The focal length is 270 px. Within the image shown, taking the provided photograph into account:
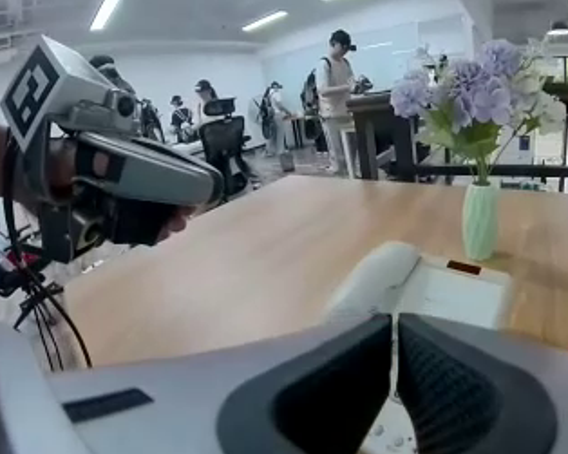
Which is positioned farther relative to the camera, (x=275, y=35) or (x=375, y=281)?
(x=275, y=35)

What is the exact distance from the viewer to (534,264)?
0.29 meters

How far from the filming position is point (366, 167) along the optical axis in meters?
0.90

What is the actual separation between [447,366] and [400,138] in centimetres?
80.9

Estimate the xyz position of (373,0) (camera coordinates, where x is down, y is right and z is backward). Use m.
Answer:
(-4.437, 1.406, -4.091)

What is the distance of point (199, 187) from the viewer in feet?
0.65

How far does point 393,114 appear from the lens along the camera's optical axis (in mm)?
722

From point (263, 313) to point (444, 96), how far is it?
37.6 cm

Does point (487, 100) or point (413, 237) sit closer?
point (487, 100)

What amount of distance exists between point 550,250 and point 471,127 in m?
0.27

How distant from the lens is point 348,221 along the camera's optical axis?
606 mm

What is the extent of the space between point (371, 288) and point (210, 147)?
2.54 meters

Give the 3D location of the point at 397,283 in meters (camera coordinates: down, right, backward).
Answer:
(0.064, 0.117, -0.278)

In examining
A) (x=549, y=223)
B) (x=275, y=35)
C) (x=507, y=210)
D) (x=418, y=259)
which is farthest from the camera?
(x=275, y=35)

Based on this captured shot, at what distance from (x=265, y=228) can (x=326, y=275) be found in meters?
0.27

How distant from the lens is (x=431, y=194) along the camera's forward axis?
0.61m

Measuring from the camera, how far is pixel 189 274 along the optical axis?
57.7 centimetres

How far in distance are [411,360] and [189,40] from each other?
6470mm

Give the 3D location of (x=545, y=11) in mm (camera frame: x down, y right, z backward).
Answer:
(-4203, 4695, -2574)

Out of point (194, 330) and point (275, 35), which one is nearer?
point (194, 330)

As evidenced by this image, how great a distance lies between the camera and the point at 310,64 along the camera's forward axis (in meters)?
5.35

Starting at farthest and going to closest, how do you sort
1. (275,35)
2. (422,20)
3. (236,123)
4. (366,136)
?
(275,35) → (422,20) → (236,123) → (366,136)

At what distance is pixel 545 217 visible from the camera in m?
0.37
